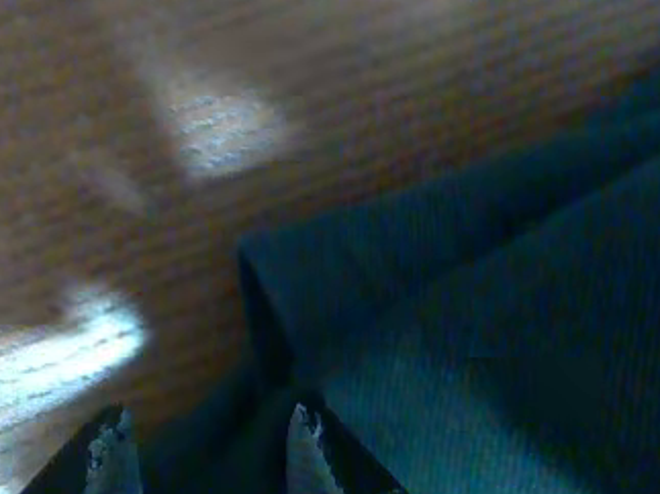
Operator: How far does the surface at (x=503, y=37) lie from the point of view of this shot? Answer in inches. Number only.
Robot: 4.8
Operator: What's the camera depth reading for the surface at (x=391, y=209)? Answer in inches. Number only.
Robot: 4.8
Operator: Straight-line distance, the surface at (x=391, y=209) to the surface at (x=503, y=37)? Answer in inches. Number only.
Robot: 1.4
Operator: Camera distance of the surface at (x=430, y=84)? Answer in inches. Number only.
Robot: 4.7
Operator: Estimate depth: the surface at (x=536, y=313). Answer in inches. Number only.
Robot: 4.7
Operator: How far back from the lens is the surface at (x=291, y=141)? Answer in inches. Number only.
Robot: 4.4
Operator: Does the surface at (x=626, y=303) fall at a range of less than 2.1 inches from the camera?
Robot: no
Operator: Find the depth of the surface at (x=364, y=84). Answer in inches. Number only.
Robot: 4.5
